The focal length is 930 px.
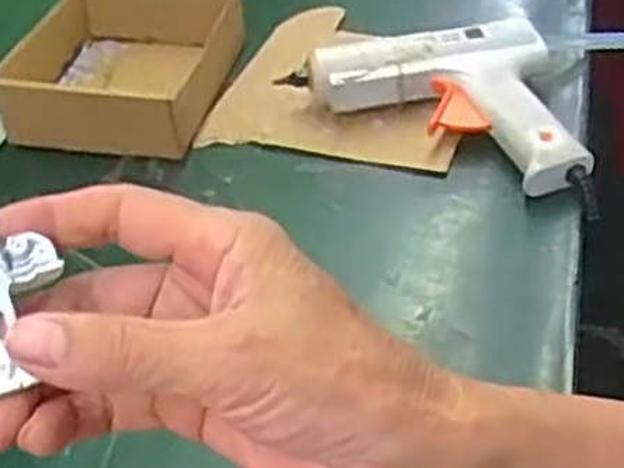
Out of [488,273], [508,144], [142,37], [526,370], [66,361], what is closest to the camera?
[66,361]

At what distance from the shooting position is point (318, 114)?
665 mm

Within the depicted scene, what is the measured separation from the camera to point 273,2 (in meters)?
0.871

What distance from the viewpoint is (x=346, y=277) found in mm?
542

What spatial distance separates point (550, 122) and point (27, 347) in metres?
0.441

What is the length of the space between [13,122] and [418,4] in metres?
0.379

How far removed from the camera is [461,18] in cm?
82.3

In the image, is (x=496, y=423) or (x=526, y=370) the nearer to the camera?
(x=496, y=423)

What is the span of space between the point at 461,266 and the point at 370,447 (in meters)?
0.298

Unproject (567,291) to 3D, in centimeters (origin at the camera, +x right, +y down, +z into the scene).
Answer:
(14.5, 3.3, 52.2)

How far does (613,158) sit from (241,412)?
1.502 m

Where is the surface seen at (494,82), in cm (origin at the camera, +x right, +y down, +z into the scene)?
(12.5, -10.4, 63.1)

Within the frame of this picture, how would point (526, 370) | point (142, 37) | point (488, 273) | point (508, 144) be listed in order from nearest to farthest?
1. point (526, 370)
2. point (488, 273)
3. point (508, 144)
4. point (142, 37)

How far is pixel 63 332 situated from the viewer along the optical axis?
0.256 metres

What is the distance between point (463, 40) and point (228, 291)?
0.443 metres

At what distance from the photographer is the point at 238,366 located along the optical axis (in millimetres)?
249

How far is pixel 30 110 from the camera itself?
0.646m

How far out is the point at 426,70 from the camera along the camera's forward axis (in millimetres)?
642

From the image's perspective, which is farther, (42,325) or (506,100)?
(506,100)

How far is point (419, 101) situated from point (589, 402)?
0.392 metres

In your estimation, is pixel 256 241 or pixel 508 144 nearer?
pixel 256 241

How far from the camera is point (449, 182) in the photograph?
60.4 centimetres

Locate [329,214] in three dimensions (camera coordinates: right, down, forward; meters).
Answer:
(0.011, -0.012, 0.587)
